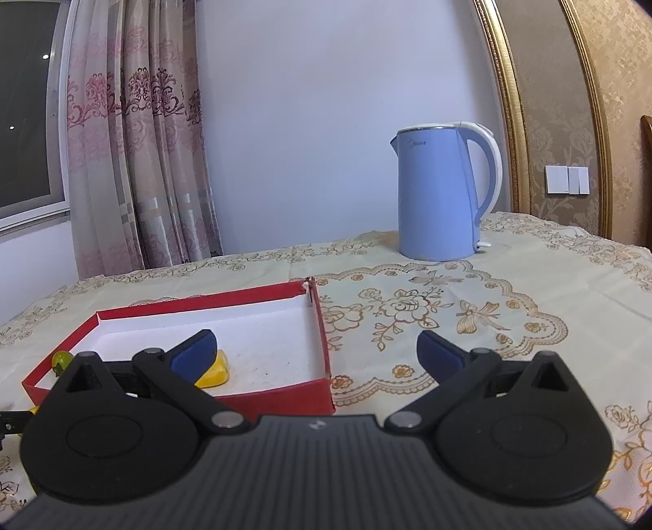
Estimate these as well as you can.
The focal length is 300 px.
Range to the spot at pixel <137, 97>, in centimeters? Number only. 82.3
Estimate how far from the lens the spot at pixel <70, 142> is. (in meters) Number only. 0.732
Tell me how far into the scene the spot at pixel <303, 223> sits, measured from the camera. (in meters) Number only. 1.266
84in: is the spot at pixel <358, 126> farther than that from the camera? No.
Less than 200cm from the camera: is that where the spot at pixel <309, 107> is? Yes.
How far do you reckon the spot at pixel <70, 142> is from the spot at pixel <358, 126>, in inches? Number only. 42.0
